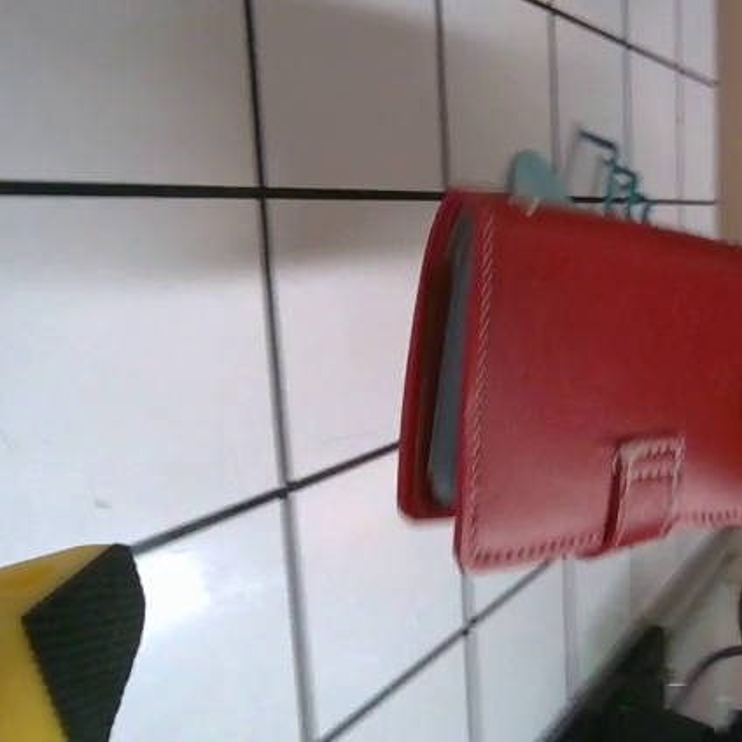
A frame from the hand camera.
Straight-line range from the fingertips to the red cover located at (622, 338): 8.4 cm.
